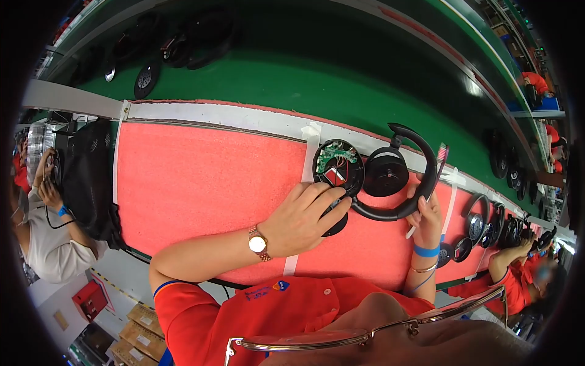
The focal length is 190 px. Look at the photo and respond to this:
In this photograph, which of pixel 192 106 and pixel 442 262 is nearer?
pixel 192 106

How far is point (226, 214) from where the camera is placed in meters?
0.289

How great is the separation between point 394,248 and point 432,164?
0.620ft

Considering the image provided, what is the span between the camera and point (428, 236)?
25.9cm

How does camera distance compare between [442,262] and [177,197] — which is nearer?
[177,197]

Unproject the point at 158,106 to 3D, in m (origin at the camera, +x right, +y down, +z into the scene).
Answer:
(-0.255, -0.148, 0.268)

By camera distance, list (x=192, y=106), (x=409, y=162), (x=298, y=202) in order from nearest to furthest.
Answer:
(x=298, y=202) → (x=192, y=106) → (x=409, y=162)

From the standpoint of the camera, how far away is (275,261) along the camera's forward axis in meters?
0.306

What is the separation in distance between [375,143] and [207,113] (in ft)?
0.961

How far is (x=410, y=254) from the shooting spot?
330 mm

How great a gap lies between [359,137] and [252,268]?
0.296m

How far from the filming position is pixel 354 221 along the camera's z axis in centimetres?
30.7

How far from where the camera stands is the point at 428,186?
240 millimetres

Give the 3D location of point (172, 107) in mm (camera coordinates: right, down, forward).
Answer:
(-219, -140, 270)

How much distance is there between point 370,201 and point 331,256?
119mm

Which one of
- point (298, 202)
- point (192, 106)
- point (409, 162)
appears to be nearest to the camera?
point (298, 202)

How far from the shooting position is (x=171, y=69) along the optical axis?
250 mm

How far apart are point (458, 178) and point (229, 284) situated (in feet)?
1.864

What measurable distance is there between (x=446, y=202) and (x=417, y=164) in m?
0.133

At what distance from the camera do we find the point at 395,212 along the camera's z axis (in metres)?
0.285

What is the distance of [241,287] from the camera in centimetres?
31.4

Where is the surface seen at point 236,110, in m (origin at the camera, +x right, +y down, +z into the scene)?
(-0.092, -0.119, 0.281)

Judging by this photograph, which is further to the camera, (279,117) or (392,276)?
(392,276)
